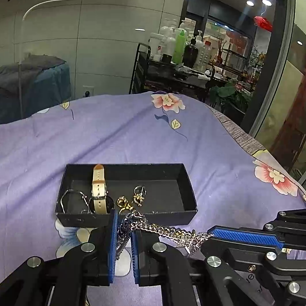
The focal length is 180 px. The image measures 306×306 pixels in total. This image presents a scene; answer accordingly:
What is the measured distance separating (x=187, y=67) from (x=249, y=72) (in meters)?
4.165

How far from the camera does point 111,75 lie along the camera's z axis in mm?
1284

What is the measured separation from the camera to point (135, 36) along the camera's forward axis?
43.47 inches

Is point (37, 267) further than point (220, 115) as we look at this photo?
No

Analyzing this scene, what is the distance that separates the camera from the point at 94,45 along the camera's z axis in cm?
111.0

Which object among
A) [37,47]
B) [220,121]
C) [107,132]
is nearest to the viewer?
[107,132]

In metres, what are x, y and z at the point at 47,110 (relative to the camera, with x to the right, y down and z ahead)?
(-0.309, -0.134, 0.451)

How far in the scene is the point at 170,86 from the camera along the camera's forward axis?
0.853 meters

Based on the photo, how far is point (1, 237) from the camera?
16.6 cm

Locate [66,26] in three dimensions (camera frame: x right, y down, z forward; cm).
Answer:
(-59.9, -99.7, 96.6)

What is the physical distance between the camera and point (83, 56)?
114.9cm

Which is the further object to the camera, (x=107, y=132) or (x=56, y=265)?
(x=107, y=132)

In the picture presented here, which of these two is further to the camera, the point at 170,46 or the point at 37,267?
the point at 170,46

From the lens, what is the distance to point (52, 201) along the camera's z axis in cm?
24.5

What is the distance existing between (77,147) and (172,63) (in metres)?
0.691

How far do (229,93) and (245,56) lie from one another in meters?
2.986

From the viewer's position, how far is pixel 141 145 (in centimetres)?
38.9

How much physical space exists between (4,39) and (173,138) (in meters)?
1.664

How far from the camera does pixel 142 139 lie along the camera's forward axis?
15.96 inches

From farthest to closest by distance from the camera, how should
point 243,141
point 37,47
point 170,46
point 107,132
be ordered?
point 37,47, point 170,46, point 243,141, point 107,132

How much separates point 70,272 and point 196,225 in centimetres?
24.1

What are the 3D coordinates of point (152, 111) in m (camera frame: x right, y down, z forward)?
(0.000, -0.121, 0.510)

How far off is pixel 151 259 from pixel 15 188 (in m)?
0.257
